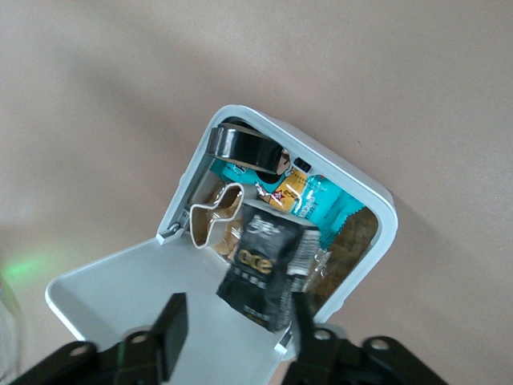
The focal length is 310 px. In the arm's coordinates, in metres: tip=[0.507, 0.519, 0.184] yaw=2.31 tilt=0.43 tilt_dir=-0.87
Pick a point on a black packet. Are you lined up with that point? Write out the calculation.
Black packet: pixel (278, 245)
Spot straight below the gripper: (265, 282)
Offset right in the picture: about 0.009 m
Offset up in the picture: about 0.025 m
Picture right, in the arm's axes = (cos(yaw), sin(yaw)) = (cos(2.31), sin(2.31)) = (-0.674, 0.739)
Picture up, in the arm's axes = (-sin(yaw), cos(yaw)) = (-0.739, -0.674)
Move = offset right * picture right + offset up * picture up = 0.009 * (-0.674, 0.739) + 0.025 * (-0.739, -0.674) = (-0.025, -0.010) m
New position = tip + move = (0.507, 0.519) + (-0.025, -0.010) = (0.482, 0.509) m
Length of the move = sqrt((-0.025)^2 + (-0.010)^2) = 0.027 m
Lined up (within 0.02 m)? 0.027 >= 0.02, so no
